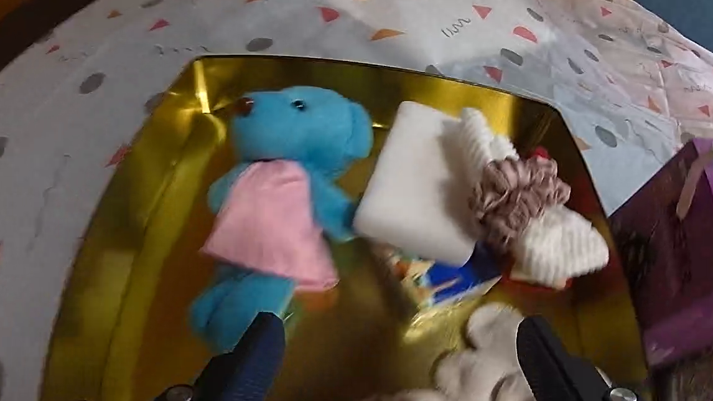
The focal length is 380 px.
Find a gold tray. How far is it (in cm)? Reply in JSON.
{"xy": [124, 342], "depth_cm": 15.5}
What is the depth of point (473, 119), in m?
0.197
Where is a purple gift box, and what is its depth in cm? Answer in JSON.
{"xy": [705, 283], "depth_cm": 13.6}
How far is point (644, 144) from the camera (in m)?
0.380
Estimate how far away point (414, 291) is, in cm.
17.6
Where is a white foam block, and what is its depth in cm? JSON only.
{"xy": [414, 204], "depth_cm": 18.0}
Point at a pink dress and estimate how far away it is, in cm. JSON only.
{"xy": [265, 230], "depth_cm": 17.5}
